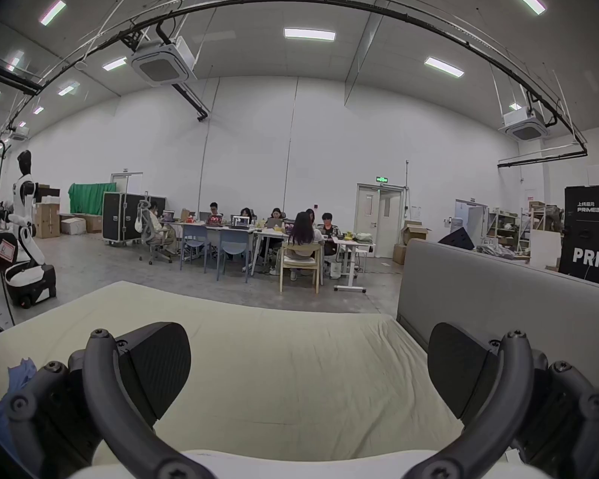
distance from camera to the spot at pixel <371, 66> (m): 4.466
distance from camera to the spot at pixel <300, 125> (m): 5.679
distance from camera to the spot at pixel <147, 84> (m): 5.040
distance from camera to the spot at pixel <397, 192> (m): 6.062
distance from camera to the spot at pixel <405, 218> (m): 6.094
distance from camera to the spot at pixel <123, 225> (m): 3.998
